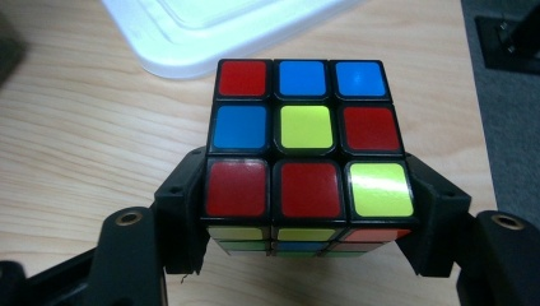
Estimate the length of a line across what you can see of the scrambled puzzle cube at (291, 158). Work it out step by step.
Real span ~ 5.2 cm
Endpoints: (208, 158), (404, 158)
Apparent span = 404 - 208 = 196 px
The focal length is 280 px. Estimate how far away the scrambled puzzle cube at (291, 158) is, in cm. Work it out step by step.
Distance = focal length * real span / apparent span = 280 * 5.2 / 196 = 7.4 cm
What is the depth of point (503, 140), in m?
0.896
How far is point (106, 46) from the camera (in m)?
0.205
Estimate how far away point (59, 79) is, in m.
0.189
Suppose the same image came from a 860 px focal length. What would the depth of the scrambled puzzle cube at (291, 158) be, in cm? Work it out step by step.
Distance = focal length * real span / apparent span = 860 * 5.2 / 196 = 22.8 cm
